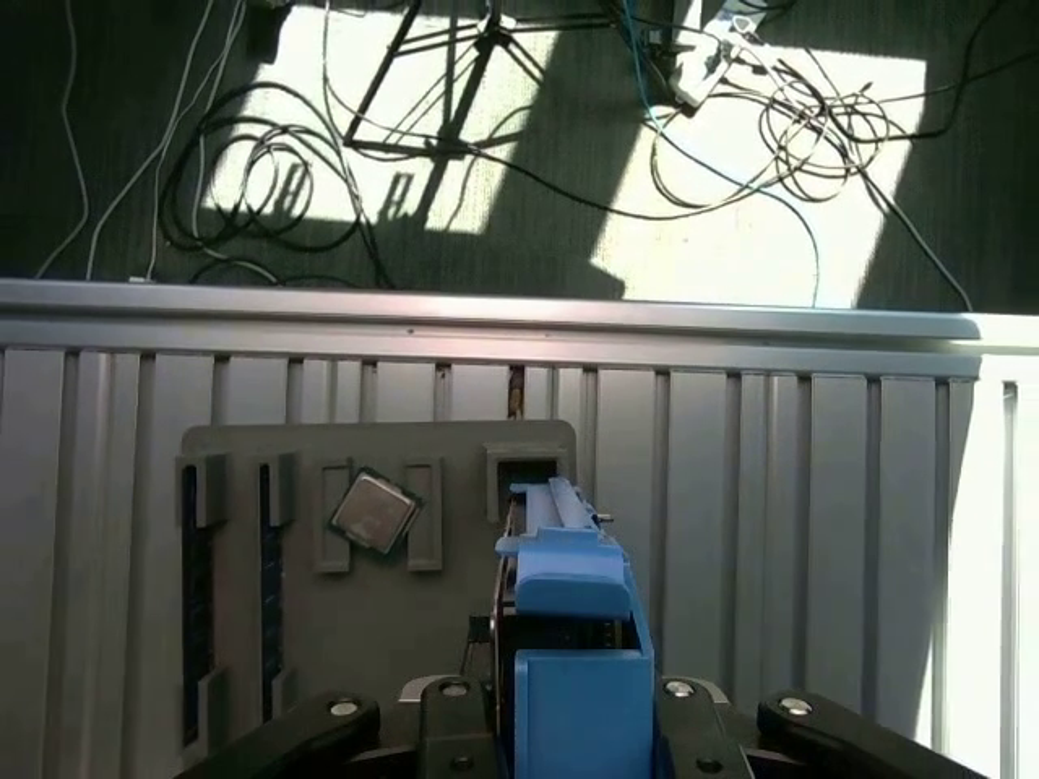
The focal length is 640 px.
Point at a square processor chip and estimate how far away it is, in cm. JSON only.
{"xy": [374, 515], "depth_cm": 32.4}
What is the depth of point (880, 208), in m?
1.224
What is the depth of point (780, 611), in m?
0.350
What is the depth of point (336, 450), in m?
0.332
